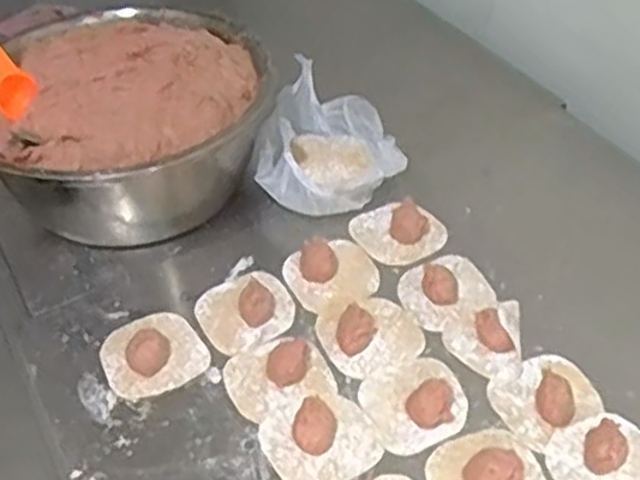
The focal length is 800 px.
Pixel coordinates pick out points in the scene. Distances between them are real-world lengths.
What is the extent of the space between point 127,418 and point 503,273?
33.8cm

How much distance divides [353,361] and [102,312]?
21.6 centimetres

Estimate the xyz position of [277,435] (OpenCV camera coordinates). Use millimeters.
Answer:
(-31, 142, 586)

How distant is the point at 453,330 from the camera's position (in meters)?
0.657

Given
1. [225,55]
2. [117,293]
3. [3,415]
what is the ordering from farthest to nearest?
[3,415] → [225,55] → [117,293]

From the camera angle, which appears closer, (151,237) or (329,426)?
(329,426)

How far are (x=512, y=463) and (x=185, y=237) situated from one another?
0.360 metres

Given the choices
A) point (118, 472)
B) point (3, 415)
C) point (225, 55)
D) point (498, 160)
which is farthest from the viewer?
point (3, 415)

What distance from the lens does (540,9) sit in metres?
0.931

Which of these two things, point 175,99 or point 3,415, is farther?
point 3,415

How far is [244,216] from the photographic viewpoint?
0.754 m

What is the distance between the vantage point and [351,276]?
698 millimetres

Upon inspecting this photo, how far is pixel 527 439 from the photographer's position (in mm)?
580

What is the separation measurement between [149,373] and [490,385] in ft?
0.867

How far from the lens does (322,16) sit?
42.79 inches

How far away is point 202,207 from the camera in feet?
2.440

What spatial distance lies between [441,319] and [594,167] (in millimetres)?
318

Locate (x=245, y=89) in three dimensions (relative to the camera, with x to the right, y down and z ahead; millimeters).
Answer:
(-70, -142, 761)

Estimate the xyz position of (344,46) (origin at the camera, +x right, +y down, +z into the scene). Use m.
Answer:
(0.030, -0.244, 1.013)

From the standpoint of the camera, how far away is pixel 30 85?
2.462 feet

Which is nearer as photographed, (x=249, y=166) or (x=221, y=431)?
(x=221, y=431)

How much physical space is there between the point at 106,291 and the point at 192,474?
0.669ft

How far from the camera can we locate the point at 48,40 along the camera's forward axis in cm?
78.8
